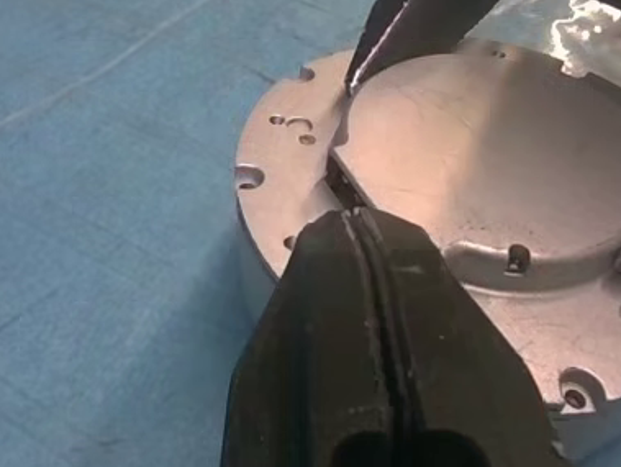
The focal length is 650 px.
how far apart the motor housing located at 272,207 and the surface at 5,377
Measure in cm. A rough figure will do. They're about 6 cm apart.
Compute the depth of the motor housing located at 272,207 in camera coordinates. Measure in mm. Estimated at 113 mm.
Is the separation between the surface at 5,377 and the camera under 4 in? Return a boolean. false
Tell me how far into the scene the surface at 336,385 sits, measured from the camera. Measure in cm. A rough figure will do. Its depth is about 6 cm.
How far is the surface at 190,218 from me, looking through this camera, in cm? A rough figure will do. Close to 15 cm.
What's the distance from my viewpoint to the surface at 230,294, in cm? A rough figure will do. Its depth is about 14 cm.
